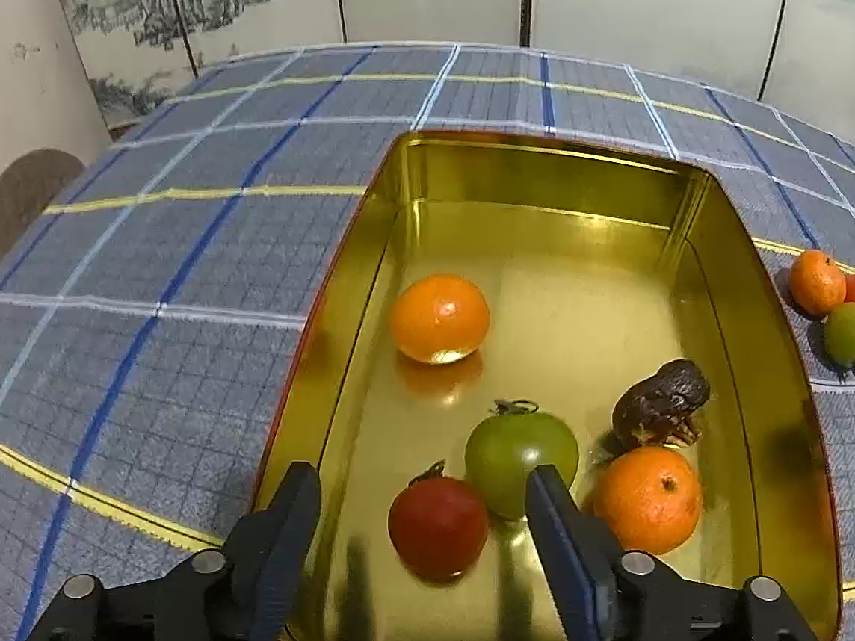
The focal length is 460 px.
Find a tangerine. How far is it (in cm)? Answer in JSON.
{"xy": [441, 314], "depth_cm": 17.1}
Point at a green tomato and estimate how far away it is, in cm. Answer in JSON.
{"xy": [520, 438], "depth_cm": 13.6}
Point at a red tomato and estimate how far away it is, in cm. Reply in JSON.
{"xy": [437, 519], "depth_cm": 12.6}
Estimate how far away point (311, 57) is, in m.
0.476
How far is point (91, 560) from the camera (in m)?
0.142
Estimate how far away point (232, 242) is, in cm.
25.4
